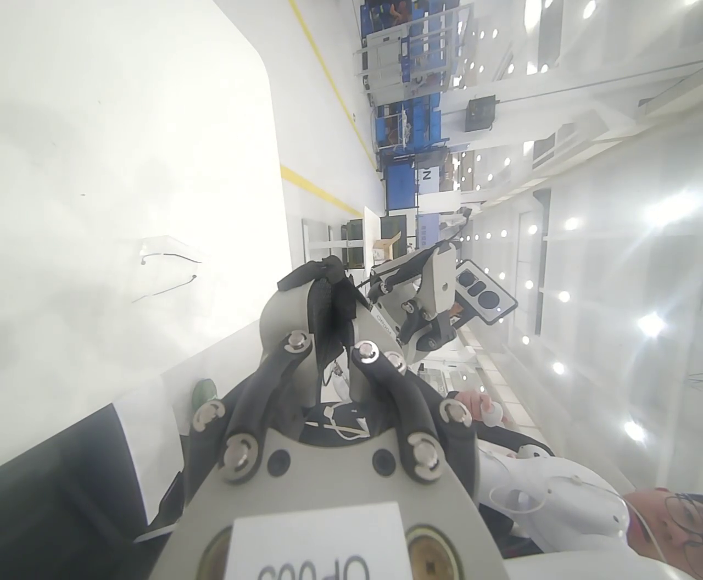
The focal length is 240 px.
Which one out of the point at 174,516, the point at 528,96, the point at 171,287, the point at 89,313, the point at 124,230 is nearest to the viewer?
the point at 89,313

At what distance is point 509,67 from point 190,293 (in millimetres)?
7439

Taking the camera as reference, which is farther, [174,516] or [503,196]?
[503,196]

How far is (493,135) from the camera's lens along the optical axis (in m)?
5.108

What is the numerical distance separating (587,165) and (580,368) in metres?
3.650

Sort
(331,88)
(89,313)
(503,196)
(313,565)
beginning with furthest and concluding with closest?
(503,196)
(331,88)
(89,313)
(313,565)

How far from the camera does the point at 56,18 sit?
241 millimetres

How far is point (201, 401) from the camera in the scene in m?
1.150

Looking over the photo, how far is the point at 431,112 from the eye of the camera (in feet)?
17.098

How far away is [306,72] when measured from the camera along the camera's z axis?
96.66 inches

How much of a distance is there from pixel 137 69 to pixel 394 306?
0.435 metres

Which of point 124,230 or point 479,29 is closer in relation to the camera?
point 124,230

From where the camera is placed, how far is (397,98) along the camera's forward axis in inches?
198.23

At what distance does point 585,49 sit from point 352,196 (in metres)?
4.677

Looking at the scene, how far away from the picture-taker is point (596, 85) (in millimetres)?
4081

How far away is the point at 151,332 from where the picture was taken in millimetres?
328

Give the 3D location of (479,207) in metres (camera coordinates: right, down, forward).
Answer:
(3.787, -2.166, 6.576)

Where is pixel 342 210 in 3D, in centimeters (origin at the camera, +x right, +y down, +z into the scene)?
(6.2, -111.5, 352.1)

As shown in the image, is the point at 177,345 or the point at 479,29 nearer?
the point at 177,345

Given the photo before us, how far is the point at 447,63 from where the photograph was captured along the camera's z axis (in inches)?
177.66

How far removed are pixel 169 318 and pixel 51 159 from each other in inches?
8.22

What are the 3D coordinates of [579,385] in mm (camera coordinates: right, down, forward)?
(4173, 1683, 4242)

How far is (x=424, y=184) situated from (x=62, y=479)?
282.92 inches
